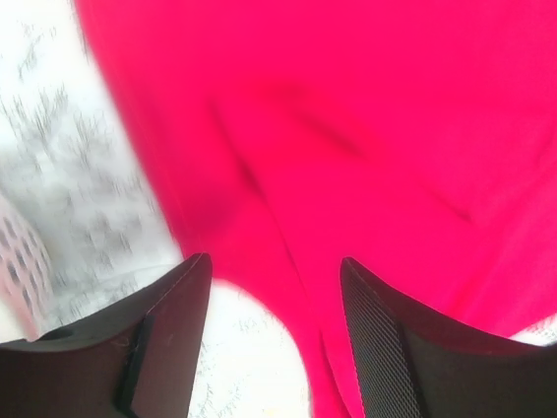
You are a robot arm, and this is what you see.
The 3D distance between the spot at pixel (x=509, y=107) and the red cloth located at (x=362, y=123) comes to 8.9 centimeters.
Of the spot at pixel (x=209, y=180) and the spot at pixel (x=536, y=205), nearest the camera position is the spot at pixel (x=209, y=180).
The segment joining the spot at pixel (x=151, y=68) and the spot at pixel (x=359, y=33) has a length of 10.4 centimeters.
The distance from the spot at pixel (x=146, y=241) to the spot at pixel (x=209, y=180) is 4.9 centimeters.
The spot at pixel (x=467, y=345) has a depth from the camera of 6.5 centimeters.
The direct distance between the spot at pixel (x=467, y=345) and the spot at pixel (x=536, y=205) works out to 22.0 centimeters.
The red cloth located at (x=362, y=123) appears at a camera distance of 20.9 centimeters.
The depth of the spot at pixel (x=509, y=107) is 22.2 centimeters.
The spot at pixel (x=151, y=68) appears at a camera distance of 18.3 centimeters.
